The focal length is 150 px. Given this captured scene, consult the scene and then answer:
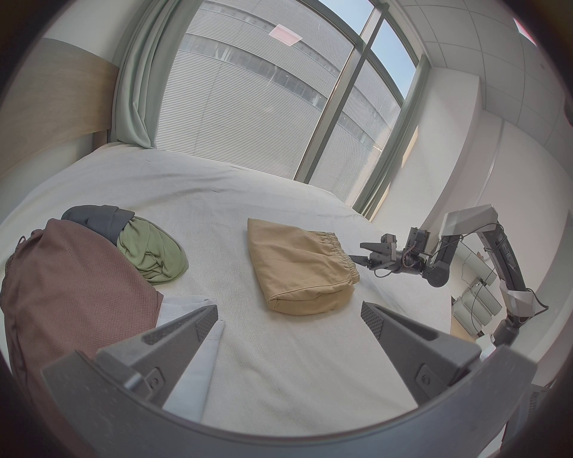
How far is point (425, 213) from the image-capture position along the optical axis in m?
1.43

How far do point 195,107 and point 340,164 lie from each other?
4.729 feet

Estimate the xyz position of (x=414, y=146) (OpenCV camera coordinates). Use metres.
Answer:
(1.655, -1.074, 1.473)

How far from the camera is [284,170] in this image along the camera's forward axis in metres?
1.43

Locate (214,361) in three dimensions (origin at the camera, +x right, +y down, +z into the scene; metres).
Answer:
(-0.088, 0.161, 0.141)

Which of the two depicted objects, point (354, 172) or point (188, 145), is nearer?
point (188, 145)

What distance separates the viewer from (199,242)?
0.977 feet

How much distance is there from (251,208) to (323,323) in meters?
0.41

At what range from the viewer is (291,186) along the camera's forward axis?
1.11 metres

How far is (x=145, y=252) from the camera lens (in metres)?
0.19

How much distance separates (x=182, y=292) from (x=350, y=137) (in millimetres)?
1815

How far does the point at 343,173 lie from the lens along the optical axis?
1665 millimetres

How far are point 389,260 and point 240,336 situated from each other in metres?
0.34

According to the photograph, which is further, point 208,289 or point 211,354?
point 208,289

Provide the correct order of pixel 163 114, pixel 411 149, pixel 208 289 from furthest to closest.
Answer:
pixel 411 149 > pixel 163 114 > pixel 208 289

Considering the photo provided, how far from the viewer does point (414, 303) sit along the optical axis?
40.5 centimetres

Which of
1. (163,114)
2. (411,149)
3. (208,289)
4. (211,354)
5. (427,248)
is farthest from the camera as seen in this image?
(411,149)

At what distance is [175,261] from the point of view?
0.704 feet

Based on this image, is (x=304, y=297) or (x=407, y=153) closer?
(x=304, y=297)

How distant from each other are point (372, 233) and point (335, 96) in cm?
128.9

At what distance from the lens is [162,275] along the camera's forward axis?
0.633ft

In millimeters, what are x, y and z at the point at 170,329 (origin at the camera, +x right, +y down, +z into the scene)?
(-53, 46, 52)

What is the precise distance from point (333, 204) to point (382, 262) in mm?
851
